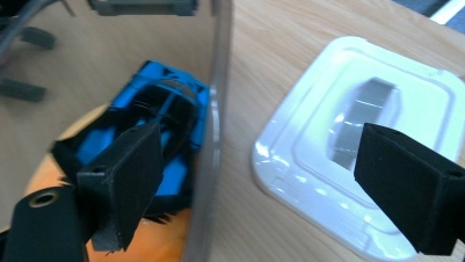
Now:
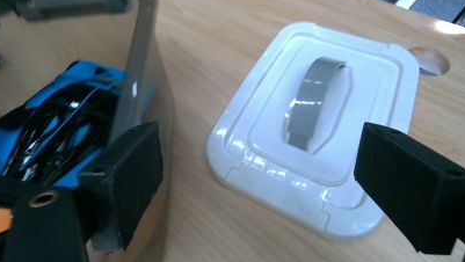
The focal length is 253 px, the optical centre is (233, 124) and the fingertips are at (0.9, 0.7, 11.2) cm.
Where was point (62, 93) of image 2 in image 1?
[141, 94]
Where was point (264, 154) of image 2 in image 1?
[308, 168]
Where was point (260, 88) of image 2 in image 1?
[306, 100]
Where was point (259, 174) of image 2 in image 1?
[302, 187]
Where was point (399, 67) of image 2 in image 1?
[450, 95]
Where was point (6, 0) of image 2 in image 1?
out of view
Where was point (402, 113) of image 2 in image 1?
[450, 143]
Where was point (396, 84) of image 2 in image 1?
[444, 112]
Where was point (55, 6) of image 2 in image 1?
[125, 2]
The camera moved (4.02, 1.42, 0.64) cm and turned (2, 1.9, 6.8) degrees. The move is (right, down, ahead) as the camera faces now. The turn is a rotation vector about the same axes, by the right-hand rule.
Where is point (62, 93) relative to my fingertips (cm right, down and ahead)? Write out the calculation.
Match in image 1: (141, 94)
Lens distortion: small
Without the rotation = (141, 94) rotated by (-2, -1.9, -6.8) degrees = (129, 114)
Disparity in x = 129 − 62 = 67 px
Pixels from centre = 129 − 233 = -104 px
Depth = (focal length × move right − pixels from centre × move ahead) ÷ disparity = (253 × 4.02 − (-104) × 0.64) ÷ 67 = (1017.06 − (-66.56)) ÷ 67 = 1083.62 ÷ 67 = 16.2 cm
Right of the camera ≈ -11.1 cm
Down from the camera ≈ -2.1 cm
Offset = (right, down, depth) − fingertips = (-11.1, -2.1, 16.2) − (0.9, 0.7, 11.2) = (-12.0, -2.8, 5.0) cm
Between the fingers? no
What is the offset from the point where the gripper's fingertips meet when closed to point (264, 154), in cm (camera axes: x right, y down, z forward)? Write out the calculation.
Match in image 1: (308, 168)
Lens distortion: small
Without the rotation = (308, 168) rotated by (-2, -1.9, -6.8) degrees = (305, 168)
Disparity in x = 305 − 264 = 41 px
Pixels from centre = 305 − 233 = 72 px
Depth = (focal length × move right − pixels from centre × move ahead) ÷ disparity = (253 × 4.02 − 72 × 0.64) ÷ 41 = (1017.06 − 46.08) ÷ 41 = 970.98 ÷ 41 = 23.7 cm
Right of the camera = (x − centre x) × depth ÷ focal length = (264 − 233) × 23.7 ÷ 253 = 2.9 cm
Down from the camera = (y − centre y) × depth ÷ focal length = (154 − 124) × 23.7 ÷ 253 = 2.8 cm
Offset = (right, down, depth) − fingertips = (2.9, 2.8, 23.7) − (0.9, 0.7, 11.2) = (2.0, 2.1, 12.5) cm
Between the fingers? no
